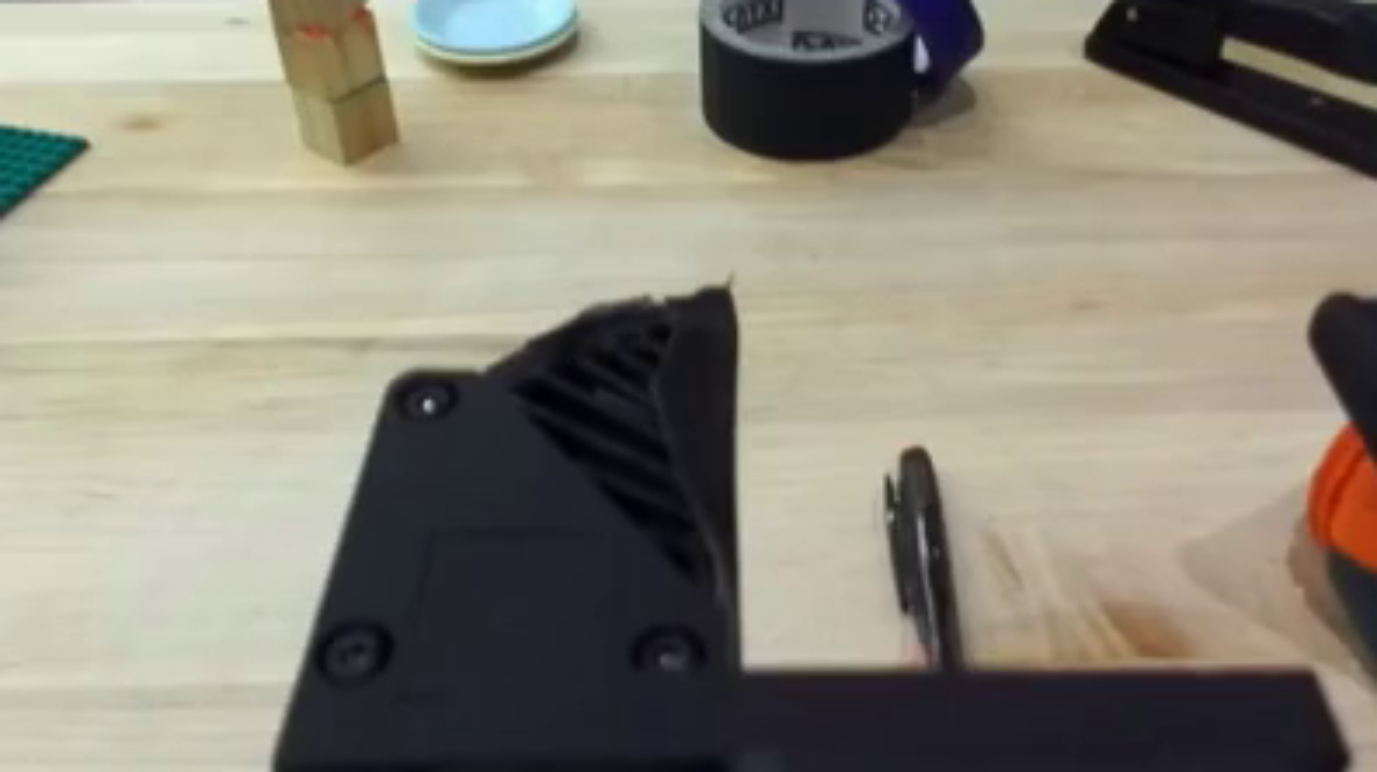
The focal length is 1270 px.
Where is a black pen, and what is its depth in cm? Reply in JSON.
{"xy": [909, 492], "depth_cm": 37.2}
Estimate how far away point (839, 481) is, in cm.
38.8
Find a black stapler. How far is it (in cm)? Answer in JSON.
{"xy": [1364, 78], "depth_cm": 50.7}
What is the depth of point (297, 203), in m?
0.509
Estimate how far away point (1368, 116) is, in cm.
52.6
